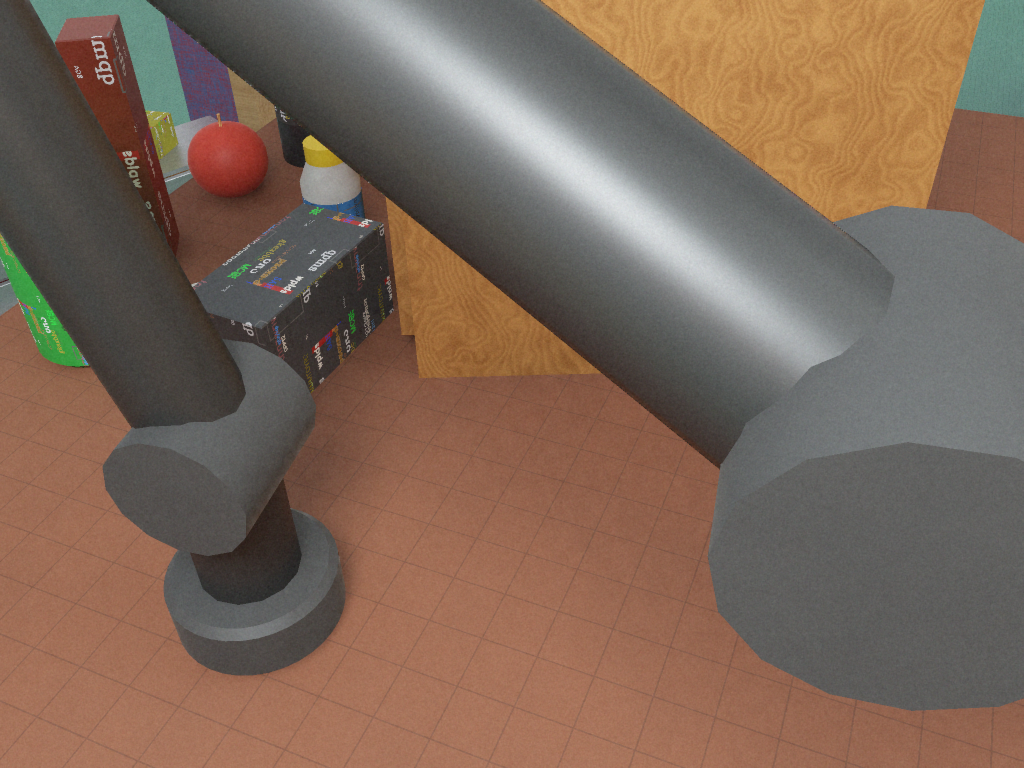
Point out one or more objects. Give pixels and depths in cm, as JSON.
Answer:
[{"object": "box", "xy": [304, 290], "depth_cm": 58.5}]

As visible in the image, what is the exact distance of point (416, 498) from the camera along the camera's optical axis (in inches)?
21.61

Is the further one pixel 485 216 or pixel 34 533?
pixel 34 533

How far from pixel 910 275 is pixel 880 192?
0.417 m

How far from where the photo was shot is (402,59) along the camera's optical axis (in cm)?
17.2

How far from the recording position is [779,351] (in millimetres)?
161

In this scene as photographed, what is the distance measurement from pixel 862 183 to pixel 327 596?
0.368 meters

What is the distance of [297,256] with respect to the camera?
61.4 cm

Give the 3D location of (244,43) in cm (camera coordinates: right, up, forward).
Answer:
(-5.1, 6.5, 18.6)

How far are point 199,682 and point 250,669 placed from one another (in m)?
0.027

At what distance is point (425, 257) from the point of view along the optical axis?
0.574 m

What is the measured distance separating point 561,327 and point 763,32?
0.372 metres

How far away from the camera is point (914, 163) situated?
0.539 meters

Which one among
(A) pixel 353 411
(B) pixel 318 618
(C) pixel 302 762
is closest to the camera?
(C) pixel 302 762

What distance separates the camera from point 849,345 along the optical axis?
0.159 meters

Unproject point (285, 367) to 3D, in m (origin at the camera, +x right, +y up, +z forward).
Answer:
(-0.099, 0.007, 0.424)

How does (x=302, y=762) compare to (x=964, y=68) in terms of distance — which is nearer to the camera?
(x=302, y=762)

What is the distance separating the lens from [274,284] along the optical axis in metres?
0.590
